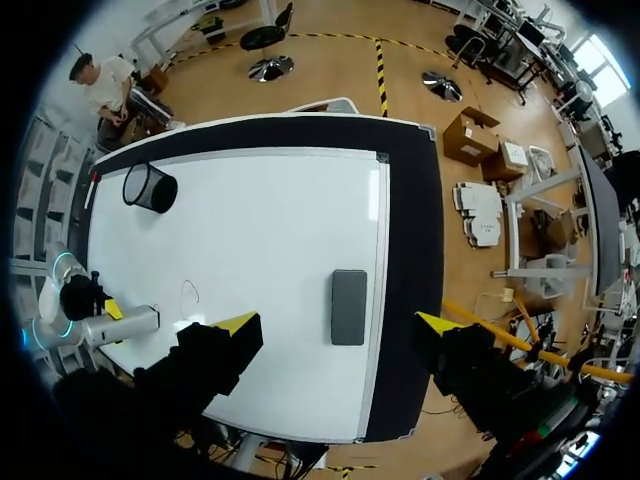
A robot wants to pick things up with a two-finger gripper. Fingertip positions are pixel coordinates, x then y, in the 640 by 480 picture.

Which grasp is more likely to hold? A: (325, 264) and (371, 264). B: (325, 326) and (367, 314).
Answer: B

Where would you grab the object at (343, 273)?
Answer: [[324, 306], [370, 306]]

